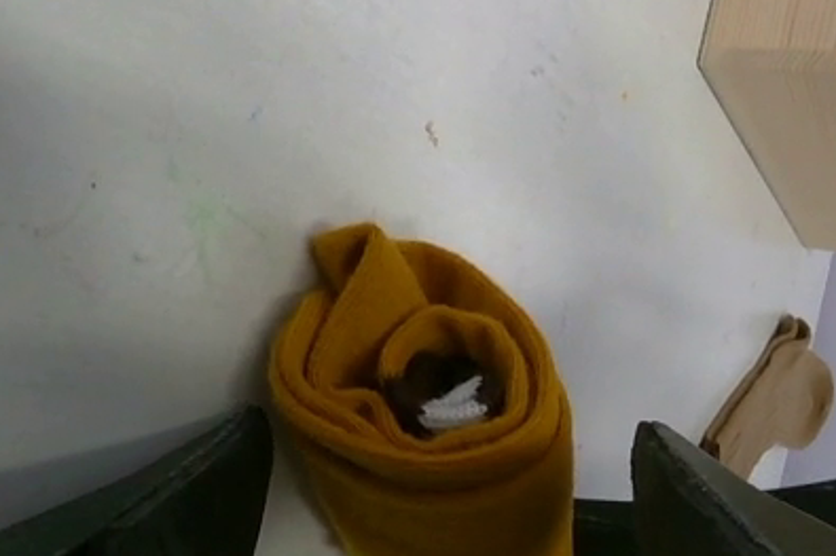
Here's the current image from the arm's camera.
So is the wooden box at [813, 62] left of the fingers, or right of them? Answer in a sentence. To reach the wooden box, the hand has to go right.
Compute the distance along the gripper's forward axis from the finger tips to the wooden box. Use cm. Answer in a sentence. Along the gripper's pointing direction, the wooden box lies ahead of the fingertips by 18.5 centimetres.
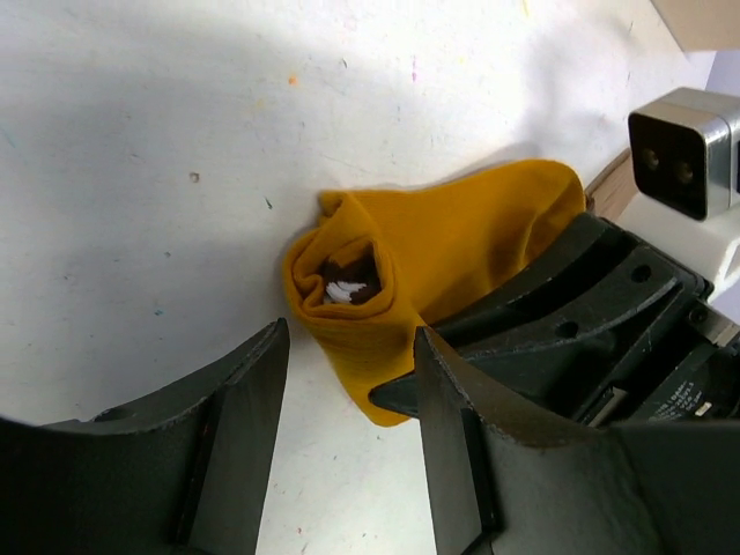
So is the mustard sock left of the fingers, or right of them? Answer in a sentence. To reach the mustard sock, the hand has to go right.
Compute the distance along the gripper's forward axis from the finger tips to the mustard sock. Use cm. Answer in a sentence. Along the gripper's pointing direction, the mustard sock lies ahead of the fingertips by 6.8 centimetres.
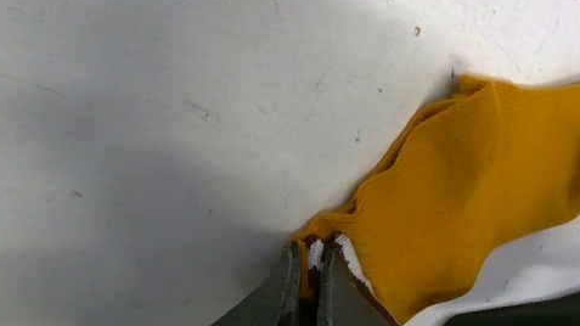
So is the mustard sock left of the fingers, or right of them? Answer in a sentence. To reach the mustard sock, the hand has to go right.
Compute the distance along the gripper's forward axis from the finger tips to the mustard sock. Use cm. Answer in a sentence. Along the gripper's pointing direction, the mustard sock lies ahead of the fingertips by 5.7 centimetres.
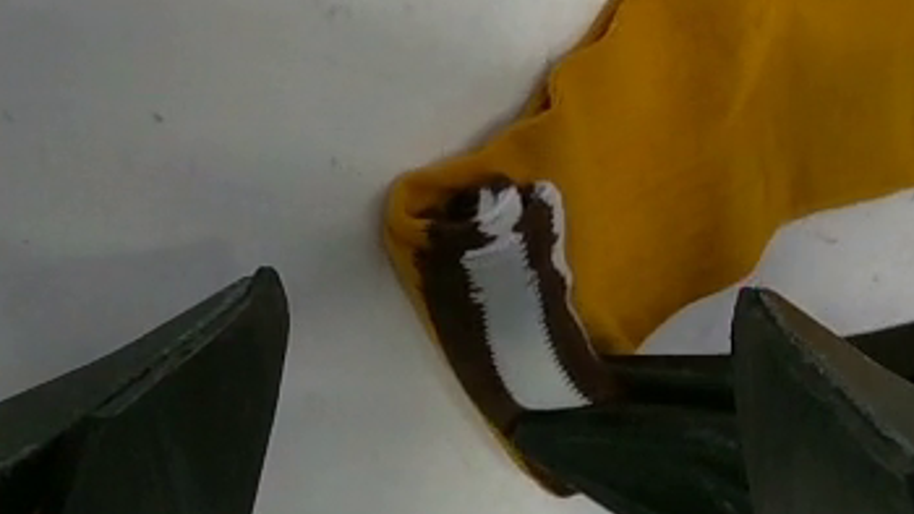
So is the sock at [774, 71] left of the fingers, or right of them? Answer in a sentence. To reach the sock at [774, 71], the hand has to go right.
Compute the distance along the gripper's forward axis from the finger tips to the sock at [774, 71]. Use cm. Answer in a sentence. Along the gripper's pointing direction, the sock at [774, 71] lies ahead of the fingertips by 10.8 centimetres.
